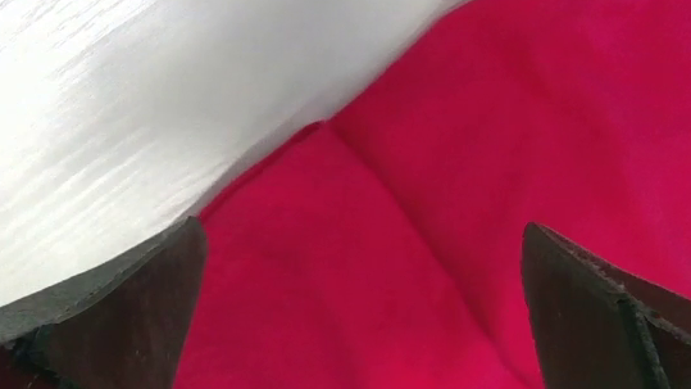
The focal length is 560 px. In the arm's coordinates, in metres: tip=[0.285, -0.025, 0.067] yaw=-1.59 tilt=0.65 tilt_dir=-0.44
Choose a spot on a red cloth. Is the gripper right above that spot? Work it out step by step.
Red cloth: at (613, 107)
Where the gripper would land: (313, 173)
Error right in the image ≈ 0.126 m
Error up in the image ≈ 0.019 m
Image right, in the arm's axes = (cos(yaw), sin(yaw)) = (cos(-1.59), sin(-1.59)) = (-0.019, -1.000)
Image up, in the arm's axes = (-sin(yaw), cos(yaw)) = (1.000, -0.019)
Move = error right × image right + error up × image up = 0.126 × (-0.019, -1.000) + 0.019 × (1.000, -0.019) = (0.017, -0.126) m
Goal = tip + move = (0.285, -0.025) + (0.017, -0.126) = (0.302, -0.151) m
Distance to move = √(0.017² + (-0.126)²) = 0.127 m
Lined up (within 0.02 m)? 0.127 ≥ 0.02, so no
